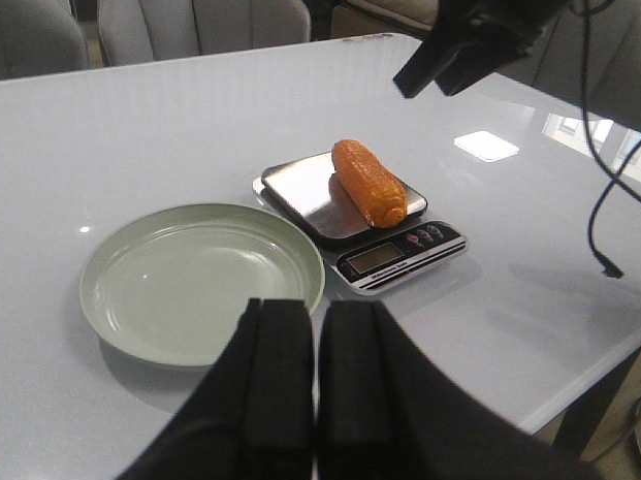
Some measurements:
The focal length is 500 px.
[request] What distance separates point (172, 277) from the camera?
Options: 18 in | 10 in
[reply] 18 in
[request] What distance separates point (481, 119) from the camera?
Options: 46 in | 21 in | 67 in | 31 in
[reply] 31 in
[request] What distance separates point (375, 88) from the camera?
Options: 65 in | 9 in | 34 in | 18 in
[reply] 34 in
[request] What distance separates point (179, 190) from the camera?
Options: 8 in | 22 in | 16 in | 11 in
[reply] 22 in
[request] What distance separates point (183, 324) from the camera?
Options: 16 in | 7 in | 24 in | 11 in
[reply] 16 in
